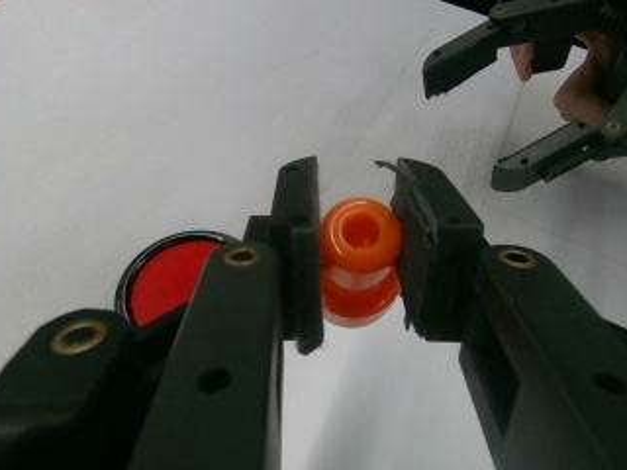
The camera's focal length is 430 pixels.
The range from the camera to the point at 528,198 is 27.3 cm.
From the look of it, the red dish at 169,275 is 20.0 cm from the camera.
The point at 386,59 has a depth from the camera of 34.7 cm.
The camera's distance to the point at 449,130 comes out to 30.4 cm.
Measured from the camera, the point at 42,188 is 23.4 cm away.
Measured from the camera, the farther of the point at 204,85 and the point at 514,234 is the point at 204,85.
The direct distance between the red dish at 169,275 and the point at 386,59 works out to 25.3 cm.
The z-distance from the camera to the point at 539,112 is 33.0 cm.
